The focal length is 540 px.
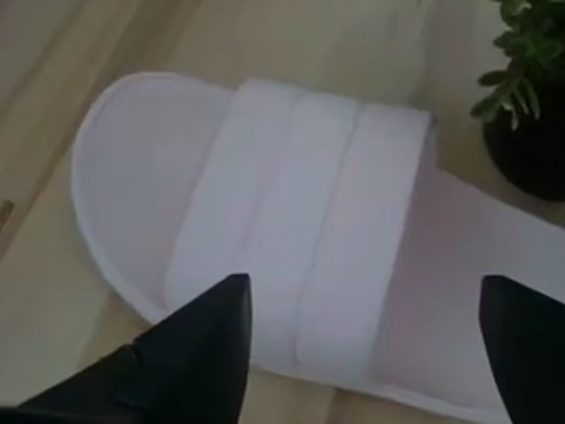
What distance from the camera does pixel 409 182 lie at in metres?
0.17

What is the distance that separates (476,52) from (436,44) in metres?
0.02

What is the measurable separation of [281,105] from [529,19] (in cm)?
9.0

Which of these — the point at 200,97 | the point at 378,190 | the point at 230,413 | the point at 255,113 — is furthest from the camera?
the point at 200,97

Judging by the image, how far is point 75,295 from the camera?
0.21 meters

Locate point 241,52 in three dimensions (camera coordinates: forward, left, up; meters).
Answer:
(0.258, 0.019, 0.076)

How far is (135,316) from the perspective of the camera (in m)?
0.21

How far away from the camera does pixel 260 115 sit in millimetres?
193

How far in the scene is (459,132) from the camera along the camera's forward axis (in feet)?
0.82

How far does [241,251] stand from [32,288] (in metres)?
0.09

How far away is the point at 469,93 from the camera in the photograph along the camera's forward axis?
0.853ft

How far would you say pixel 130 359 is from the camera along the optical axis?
71mm

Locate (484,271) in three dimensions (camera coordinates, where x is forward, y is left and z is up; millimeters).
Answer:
(205, -79, -23)

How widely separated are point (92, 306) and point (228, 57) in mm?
127

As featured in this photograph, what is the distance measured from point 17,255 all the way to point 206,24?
0.442 ft

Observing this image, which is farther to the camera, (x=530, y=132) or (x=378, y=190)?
(x=530, y=132)

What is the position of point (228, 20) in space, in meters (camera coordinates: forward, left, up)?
(0.264, 0.026, 0.093)

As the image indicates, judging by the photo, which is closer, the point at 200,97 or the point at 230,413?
the point at 230,413

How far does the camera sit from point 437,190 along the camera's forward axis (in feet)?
0.68

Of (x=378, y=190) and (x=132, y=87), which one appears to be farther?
(x=132, y=87)

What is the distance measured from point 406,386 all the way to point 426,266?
4.6 centimetres

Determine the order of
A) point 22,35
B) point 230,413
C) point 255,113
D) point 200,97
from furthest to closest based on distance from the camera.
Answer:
point 22,35
point 200,97
point 255,113
point 230,413

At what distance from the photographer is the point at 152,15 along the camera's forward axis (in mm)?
261
